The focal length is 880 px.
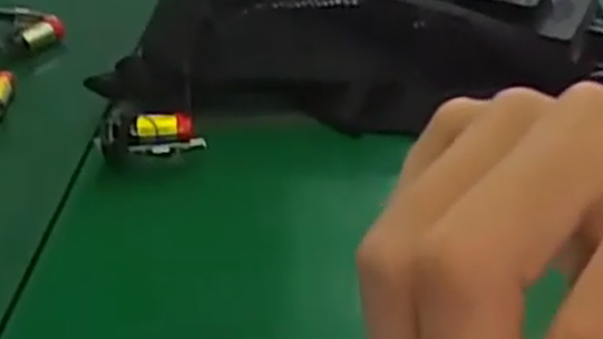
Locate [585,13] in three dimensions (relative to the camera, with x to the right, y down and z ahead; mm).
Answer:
(164, -90, 489)

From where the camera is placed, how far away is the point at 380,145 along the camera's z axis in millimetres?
487

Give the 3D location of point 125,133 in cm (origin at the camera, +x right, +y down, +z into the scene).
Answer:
(-9.2, -1.9, 47.5)

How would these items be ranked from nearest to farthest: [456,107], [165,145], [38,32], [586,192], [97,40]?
[586,192]
[456,107]
[165,145]
[38,32]
[97,40]

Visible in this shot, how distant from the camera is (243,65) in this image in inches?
19.45

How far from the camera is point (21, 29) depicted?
605 mm

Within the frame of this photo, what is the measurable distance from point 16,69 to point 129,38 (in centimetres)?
64.3

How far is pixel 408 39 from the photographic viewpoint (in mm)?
479

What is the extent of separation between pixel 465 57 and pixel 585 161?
1.072ft

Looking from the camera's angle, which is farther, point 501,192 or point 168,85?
point 168,85

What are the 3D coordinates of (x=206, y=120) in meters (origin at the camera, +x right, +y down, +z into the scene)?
(-0.052, -0.027, 0.495)

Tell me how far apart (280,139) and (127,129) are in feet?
0.267

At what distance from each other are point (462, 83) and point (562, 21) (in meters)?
0.068

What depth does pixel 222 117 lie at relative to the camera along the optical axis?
495mm

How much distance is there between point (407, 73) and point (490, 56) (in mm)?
47

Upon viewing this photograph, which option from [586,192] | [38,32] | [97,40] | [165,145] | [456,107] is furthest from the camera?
[97,40]

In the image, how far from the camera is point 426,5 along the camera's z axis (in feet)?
1.564

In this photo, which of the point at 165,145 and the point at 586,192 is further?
the point at 165,145

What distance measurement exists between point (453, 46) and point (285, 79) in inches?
3.77

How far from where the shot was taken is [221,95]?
0.493m

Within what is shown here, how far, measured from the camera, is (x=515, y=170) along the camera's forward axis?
6.29 inches

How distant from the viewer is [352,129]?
1.623 ft
